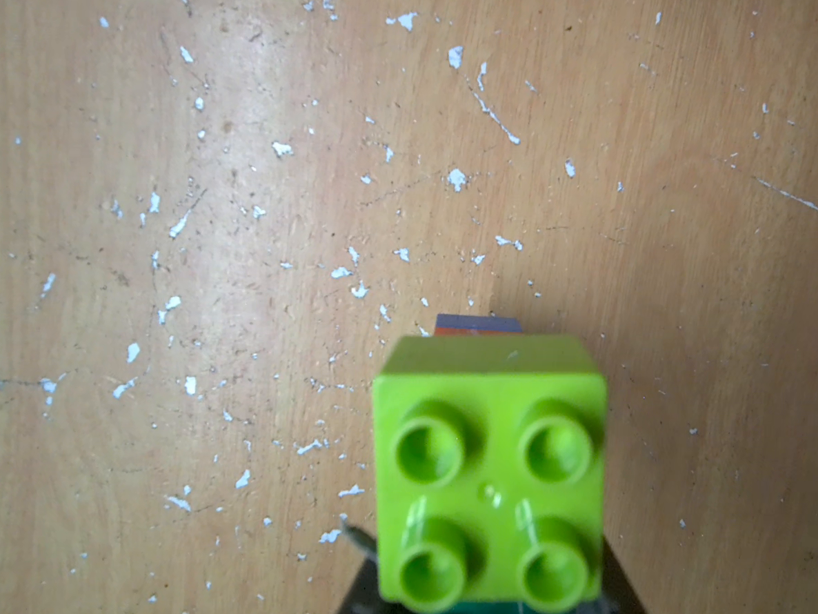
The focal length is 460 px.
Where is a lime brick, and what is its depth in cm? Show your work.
Location: (490, 410)
Edges: (376, 474), (603, 474)
Size in the image = 603 - 376 = 227 px
True size: about 3.0 cm
Depth = focal length * true size / size in the image = 460 * 3.0 / 227 = 6.1 cm
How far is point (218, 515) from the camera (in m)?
0.23
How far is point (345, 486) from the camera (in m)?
0.23
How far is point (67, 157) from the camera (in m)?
0.20
